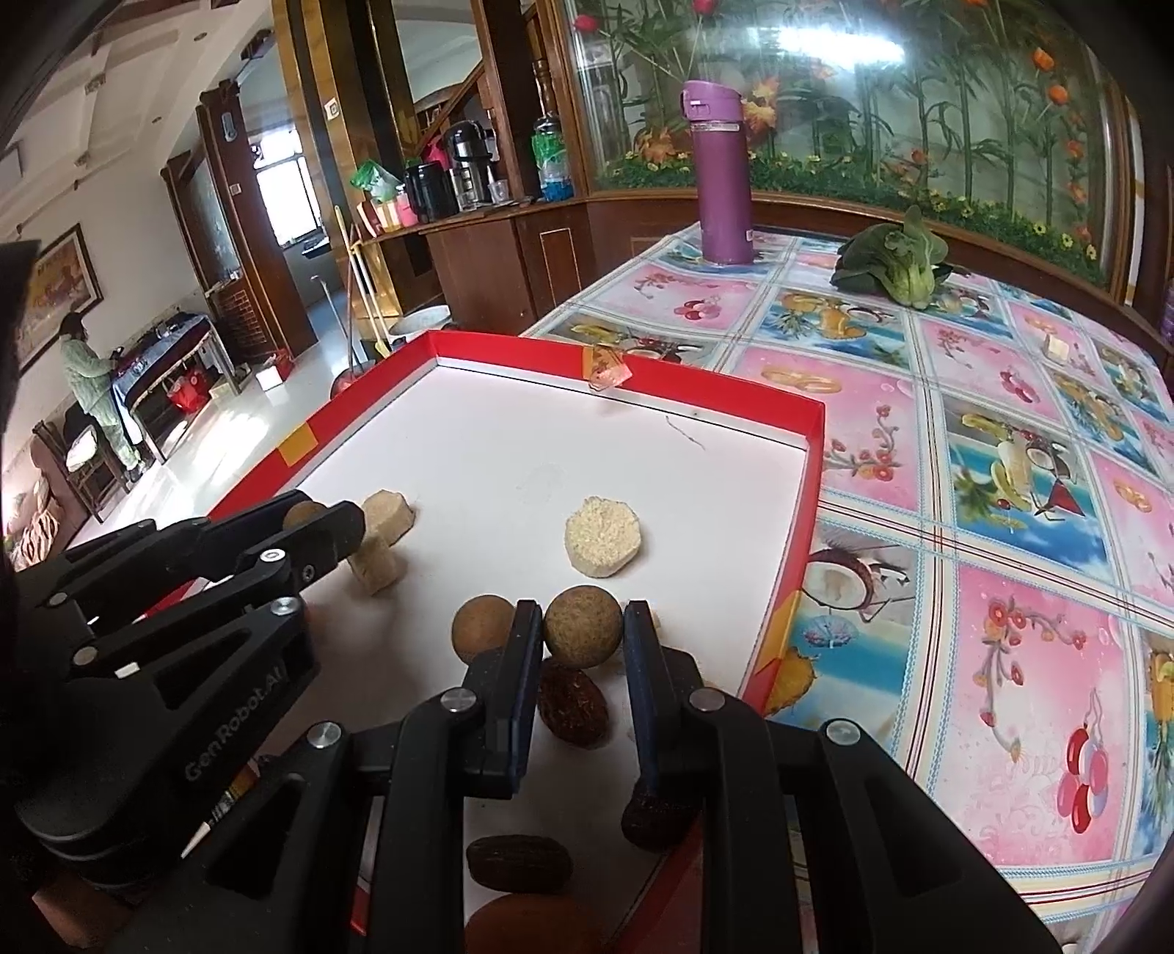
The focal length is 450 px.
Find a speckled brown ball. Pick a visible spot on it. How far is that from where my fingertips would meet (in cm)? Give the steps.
Where the fingertips would meet: at (585, 620), depth ≈ 12.9 cm
Speckled brown ball: at (585, 621), depth ≈ 11.4 cm
Forward = object depth − fingertip depth = 11.4 − 12.9 = -1.5 cm
Right of the fingertips ≈ 0.0 cm
Down from the fingertips ≈ -0.4 cm
Straight-line distance = √(forward² + right² + down²) = √((-1.5)² + 0.0² + (-0.4)²) = 1.6 cm
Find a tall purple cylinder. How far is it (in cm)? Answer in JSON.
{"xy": [719, 190], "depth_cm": 39.4}
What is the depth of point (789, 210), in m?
0.950
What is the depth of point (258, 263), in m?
2.357
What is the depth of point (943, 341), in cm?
27.8
